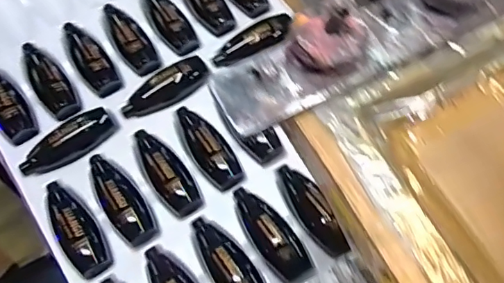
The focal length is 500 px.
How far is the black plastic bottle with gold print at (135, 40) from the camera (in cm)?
57.0
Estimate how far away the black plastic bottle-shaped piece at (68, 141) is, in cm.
51.3
